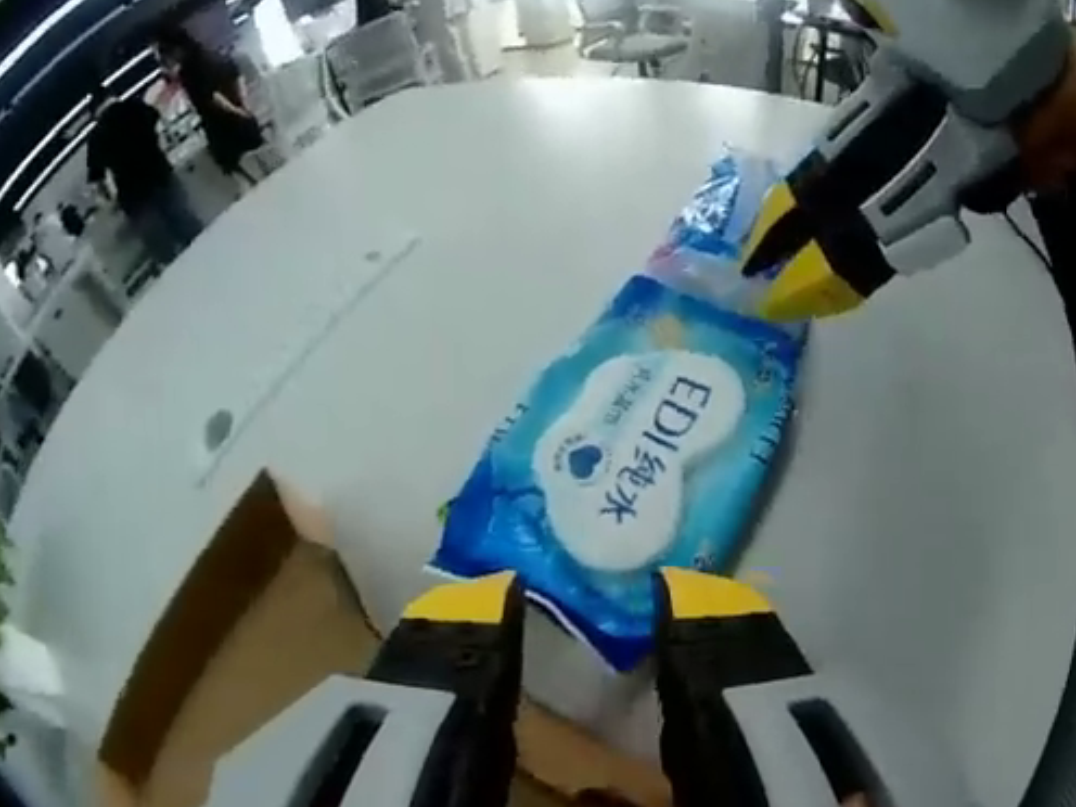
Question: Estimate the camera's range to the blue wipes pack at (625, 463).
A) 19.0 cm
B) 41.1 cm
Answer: A

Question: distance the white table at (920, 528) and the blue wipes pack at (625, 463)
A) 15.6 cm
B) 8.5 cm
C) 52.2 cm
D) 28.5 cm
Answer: A

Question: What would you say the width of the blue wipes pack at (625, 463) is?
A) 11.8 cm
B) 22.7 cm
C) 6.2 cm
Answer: A

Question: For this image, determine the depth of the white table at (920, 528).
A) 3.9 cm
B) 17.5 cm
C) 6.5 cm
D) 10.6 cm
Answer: B

